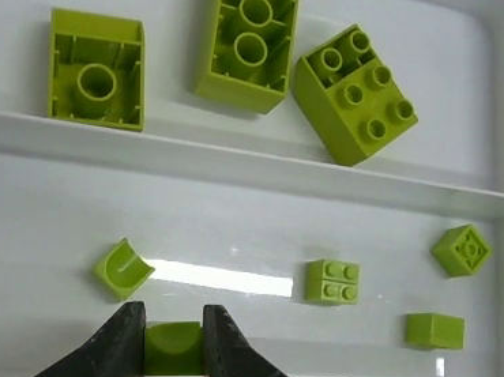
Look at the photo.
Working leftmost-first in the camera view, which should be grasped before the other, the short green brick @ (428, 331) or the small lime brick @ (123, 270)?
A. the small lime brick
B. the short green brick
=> A
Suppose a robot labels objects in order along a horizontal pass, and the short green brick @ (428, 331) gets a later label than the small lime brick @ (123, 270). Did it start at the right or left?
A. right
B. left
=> B
